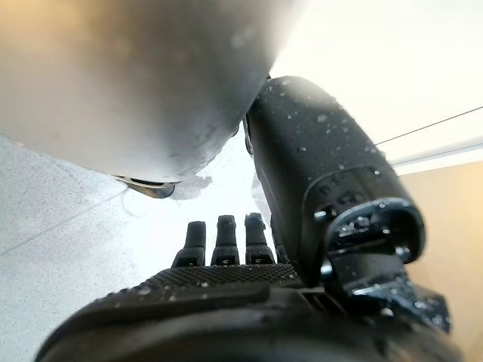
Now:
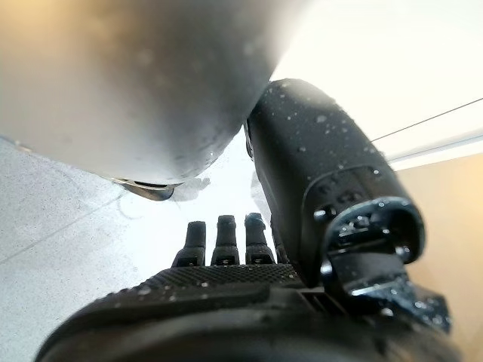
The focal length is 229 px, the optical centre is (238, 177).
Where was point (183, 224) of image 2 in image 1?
[183, 224]
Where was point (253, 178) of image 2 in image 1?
[254, 178]
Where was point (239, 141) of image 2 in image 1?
[241, 141]
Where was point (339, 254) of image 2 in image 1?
on the gripper
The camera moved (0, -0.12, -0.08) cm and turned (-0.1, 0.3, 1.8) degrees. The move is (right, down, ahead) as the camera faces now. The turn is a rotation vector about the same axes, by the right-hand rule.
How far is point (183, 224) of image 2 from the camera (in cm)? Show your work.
Same point in image 1: (183, 224)
Lens distortion: small
With the camera's turn undone = (183, 224) rotated by (0.1, -0.3, -1.8) degrees = (183, 225)
Disparity in y = 225 - 224 = 1 px, too small to triangulate
Depth ≈ 63.6 cm
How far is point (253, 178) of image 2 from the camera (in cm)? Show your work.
Same point in image 1: (254, 178)
Lens distortion: small
With the camera's turn undone = (254, 178) rotated by (0.1, -0.3, -1.8) degrees = (253, 177)
Disparity in y = 177 - 178 = -1 px, too small to triangulate
Depth ≈ 70.0 cm
